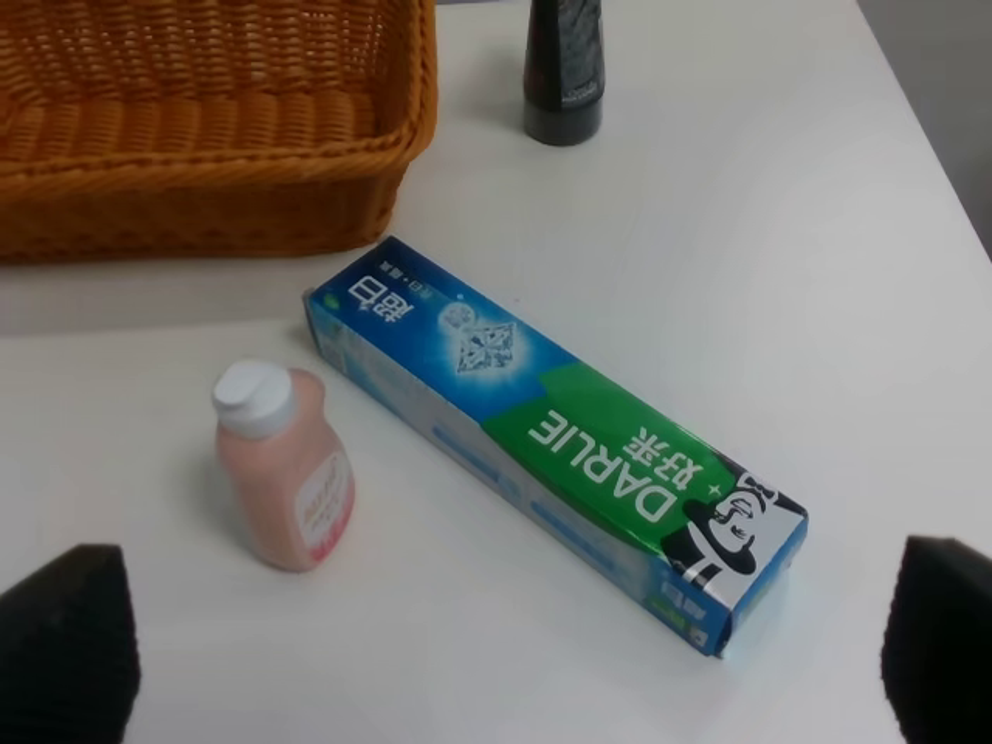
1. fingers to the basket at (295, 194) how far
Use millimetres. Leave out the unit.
359
